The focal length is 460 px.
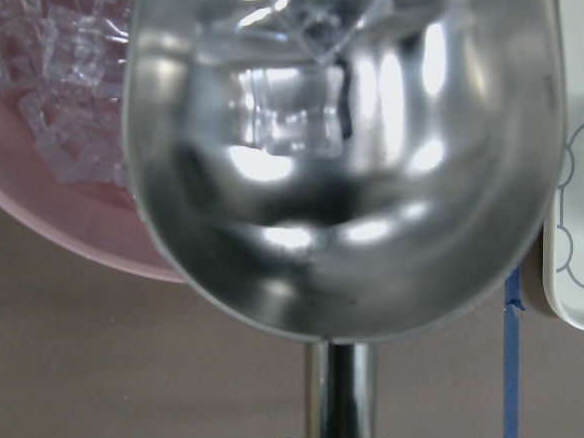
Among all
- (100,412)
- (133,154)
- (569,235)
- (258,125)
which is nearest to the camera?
(133,154)

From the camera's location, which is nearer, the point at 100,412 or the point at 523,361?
the point at 100,412

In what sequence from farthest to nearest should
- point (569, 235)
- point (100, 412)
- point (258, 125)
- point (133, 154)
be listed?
point (569, 235)
point (100, 412)
point (258, 125)
point (133, 154)

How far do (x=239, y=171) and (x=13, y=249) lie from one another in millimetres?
157

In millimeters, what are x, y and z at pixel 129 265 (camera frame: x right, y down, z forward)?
(-49, 14, 139)

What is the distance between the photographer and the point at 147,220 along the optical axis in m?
0.104

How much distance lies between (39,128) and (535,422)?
310 millimetres

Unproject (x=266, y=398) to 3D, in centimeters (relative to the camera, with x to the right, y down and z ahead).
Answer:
(-1.3, 9.6, 24.9)

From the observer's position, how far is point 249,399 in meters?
0.247

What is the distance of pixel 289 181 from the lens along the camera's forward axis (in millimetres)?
128

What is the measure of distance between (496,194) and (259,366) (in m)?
0.172

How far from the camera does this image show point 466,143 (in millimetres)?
123

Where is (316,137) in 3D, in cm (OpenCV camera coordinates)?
(0.7, -2.5, 14.1)

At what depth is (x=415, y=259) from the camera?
0.366ft

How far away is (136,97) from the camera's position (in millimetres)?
117

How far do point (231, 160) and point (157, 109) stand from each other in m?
0.022

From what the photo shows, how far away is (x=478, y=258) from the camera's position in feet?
0.353

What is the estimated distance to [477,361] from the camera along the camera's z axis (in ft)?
0.897

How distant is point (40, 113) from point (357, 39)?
11.2 cm

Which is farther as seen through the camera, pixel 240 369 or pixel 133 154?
pixel 240 369

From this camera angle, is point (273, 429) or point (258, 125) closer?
point (258, 125)

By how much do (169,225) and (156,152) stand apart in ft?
0.060

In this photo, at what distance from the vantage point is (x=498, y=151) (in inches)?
4.66
